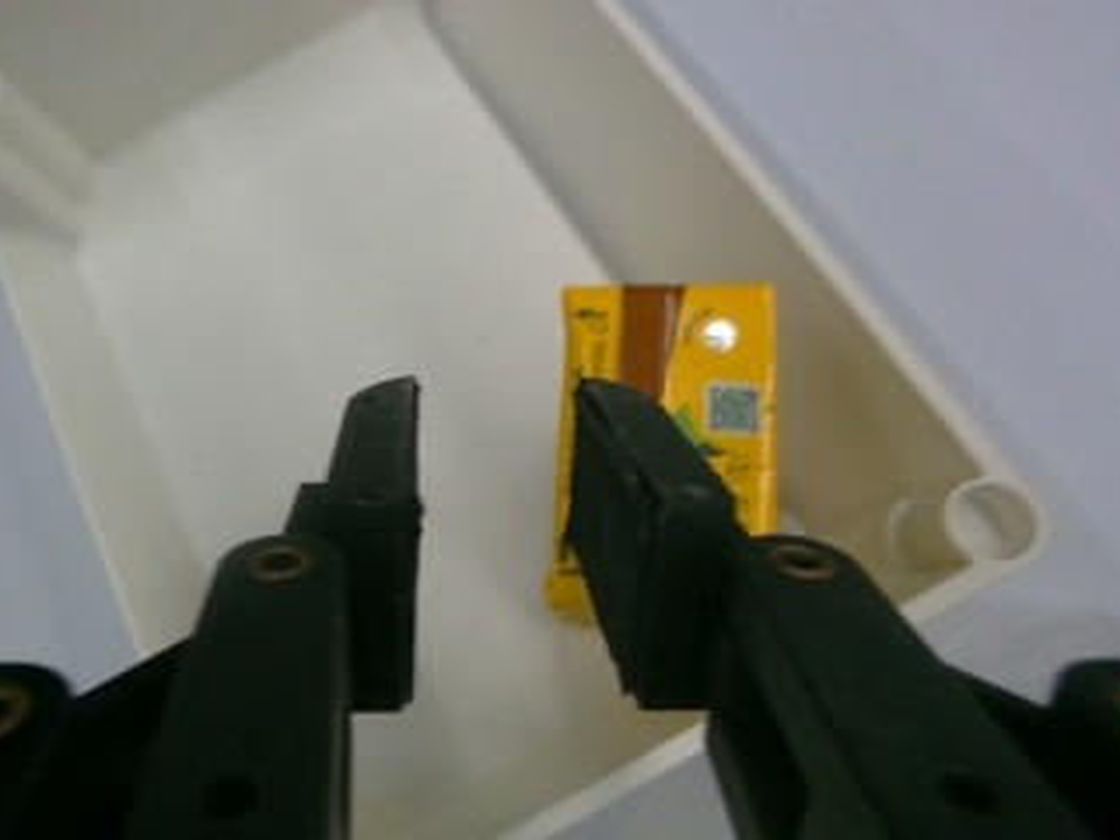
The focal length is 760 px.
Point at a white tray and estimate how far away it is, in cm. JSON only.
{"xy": [239, 316], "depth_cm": 28.0}
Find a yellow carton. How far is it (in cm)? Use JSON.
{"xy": [750, 358], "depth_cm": 13.8}
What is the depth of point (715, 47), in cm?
28.4
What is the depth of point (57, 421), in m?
0.248
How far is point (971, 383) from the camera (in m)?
0.235
